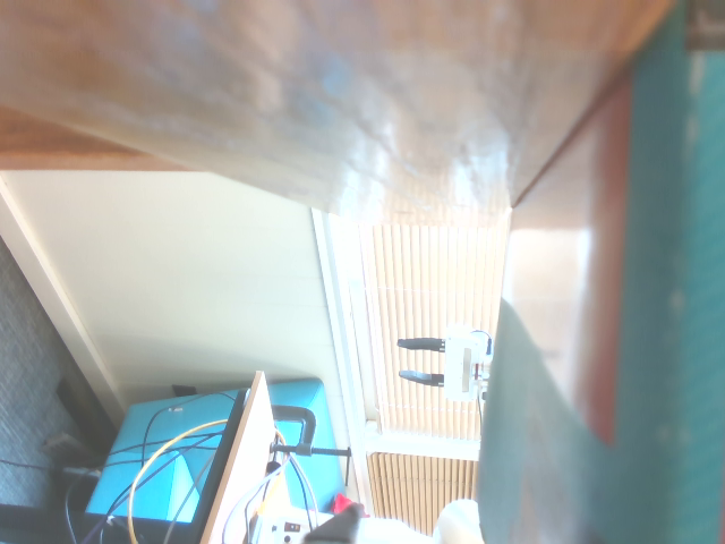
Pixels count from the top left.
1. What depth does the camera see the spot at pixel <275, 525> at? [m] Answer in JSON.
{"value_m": 1.500}
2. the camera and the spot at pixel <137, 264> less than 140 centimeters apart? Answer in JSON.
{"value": false}
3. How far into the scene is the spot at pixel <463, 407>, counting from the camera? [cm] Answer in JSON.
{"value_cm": 307.8}
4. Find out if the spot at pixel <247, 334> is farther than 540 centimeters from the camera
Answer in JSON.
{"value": false}
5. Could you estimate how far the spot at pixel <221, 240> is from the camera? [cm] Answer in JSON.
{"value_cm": 229.2}
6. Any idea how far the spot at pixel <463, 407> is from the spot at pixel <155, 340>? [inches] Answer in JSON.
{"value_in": 53.6}
